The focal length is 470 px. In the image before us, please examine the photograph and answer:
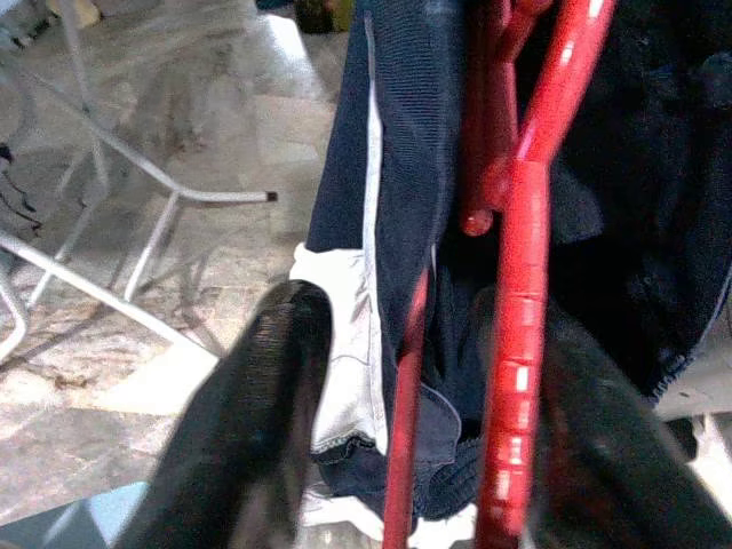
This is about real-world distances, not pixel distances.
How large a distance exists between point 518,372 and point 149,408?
3.422ft

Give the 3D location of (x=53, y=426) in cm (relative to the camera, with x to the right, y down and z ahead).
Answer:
(-66.0, 31.4, 96.0)

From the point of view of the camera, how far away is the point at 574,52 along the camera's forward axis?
71mm

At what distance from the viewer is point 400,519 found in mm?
120

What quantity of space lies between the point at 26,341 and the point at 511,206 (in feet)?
4.351

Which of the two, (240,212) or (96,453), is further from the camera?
(240,212)

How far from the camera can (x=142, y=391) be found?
97.6 centimetres

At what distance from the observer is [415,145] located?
0.104 meters

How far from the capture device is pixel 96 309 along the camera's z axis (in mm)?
1117

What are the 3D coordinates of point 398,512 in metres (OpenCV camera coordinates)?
(0.008, 0.062, 0.121)

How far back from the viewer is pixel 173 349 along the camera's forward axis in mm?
1023

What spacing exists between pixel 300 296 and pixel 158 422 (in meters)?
0.986

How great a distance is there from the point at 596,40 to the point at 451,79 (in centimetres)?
2.9

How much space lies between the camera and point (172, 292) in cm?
112.1

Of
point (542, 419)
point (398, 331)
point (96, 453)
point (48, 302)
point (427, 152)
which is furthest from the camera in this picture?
point (48, 302)

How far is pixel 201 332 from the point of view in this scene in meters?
1.040

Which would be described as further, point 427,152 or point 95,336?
point 95,336

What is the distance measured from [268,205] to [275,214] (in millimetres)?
45

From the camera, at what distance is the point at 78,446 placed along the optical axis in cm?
92.9

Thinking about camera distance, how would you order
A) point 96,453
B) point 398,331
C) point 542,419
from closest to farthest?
point 542,419
point 398,331
point 96,453

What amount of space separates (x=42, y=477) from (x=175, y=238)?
607 mm

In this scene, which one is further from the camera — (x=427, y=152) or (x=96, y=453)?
(x=96, y=453)

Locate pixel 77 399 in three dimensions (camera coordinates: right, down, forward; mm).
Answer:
(-627, 267, 988)
